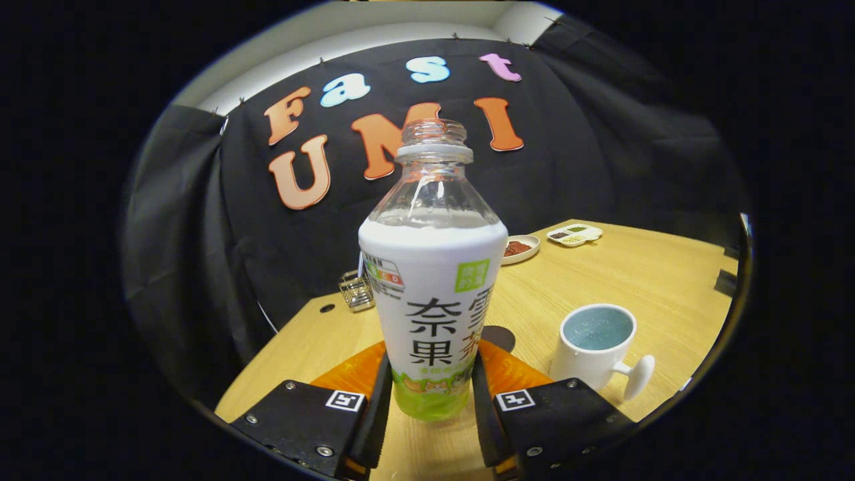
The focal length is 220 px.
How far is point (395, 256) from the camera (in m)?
0.069
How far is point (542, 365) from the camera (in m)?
0.208
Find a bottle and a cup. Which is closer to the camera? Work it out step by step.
Bottle: pixel (431, 231), depth ≈ 6.8 cm
Cup: pixel (598, 328), depth ≈ 16.0 cm
Comparison: 6.8 < 16.0
Closer to the camera: bottle
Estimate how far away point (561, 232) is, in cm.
60.8
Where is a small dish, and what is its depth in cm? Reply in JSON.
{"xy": [526, 239], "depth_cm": 63.8}
